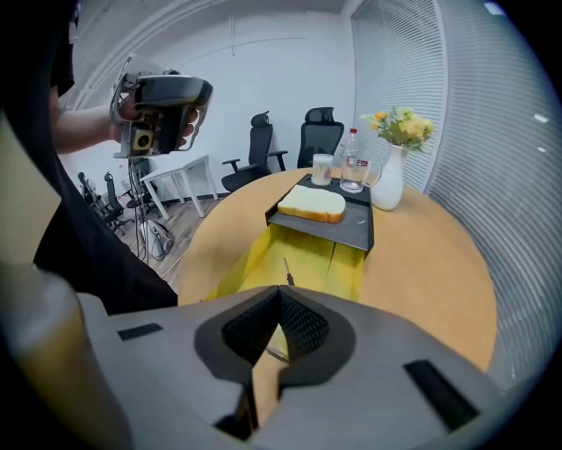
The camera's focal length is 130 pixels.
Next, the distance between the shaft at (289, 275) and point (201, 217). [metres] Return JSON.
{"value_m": 1.898}

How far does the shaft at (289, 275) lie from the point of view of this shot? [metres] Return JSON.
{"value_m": 0.234}

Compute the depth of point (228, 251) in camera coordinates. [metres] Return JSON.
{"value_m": 0.293}

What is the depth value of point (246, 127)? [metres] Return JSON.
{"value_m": 1.488}

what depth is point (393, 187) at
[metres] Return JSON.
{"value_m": 0.322}

